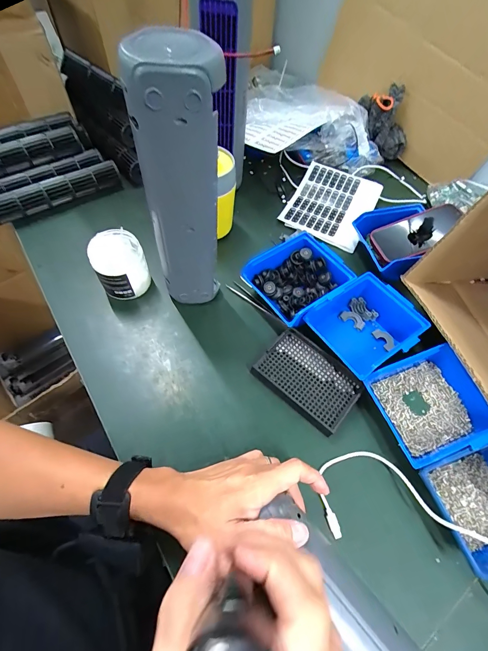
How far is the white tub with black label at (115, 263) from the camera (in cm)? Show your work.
Edge pixels: (107, 230), (132, 300)
Real size ≈ 11.5 cm
Apparent size = √((132 - 107)² + (300 - 230)²) = 74 px
Focal length ≈ 310 px
Distance from the camera = focal length · real size / apparent size = 310 · 11.5 / 74 = 48.2 cm
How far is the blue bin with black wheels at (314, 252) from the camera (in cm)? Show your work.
Edge pixels: (263, 300), (327, 246)
Real size ≈ 13.2 cm
Apparent size = √((327 - 263)² + (300 - 246)²) = 84 px
Distance from the camera = focal length · real size / apparent size = 310 · 13.2 / 84 = 48.7 cm
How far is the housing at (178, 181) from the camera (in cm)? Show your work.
Edge pixels: (174, 27), (174, 300)
Real size ≈ 32.8 cm
Apparent size = 300 - 27 = 273 px
Distance from the camera = focal length · real size / apparent size = 310 · 32.8 / 273 = 37.2 cm
